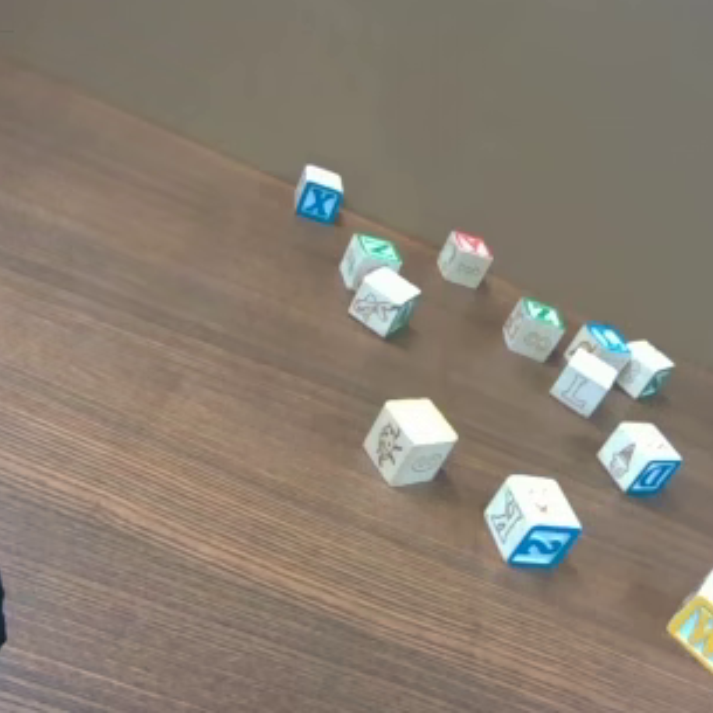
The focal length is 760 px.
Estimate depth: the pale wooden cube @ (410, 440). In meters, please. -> 0.361 meters
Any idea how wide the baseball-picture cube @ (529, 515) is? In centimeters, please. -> 3.9 centimeters
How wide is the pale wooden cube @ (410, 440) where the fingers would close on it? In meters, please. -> 0.039 meters
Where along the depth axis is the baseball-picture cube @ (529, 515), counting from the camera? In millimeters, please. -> 351 millimeters
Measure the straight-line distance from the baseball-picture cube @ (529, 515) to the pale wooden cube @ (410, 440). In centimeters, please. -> 6.5 centimeters
